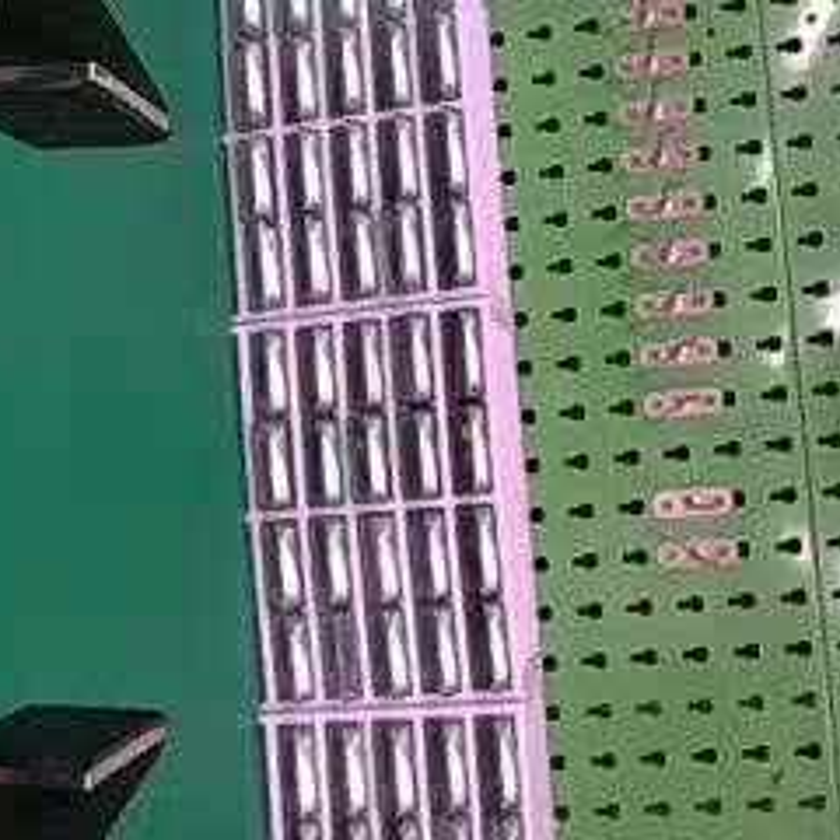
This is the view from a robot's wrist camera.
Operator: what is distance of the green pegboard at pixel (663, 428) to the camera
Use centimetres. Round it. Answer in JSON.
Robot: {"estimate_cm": 75}
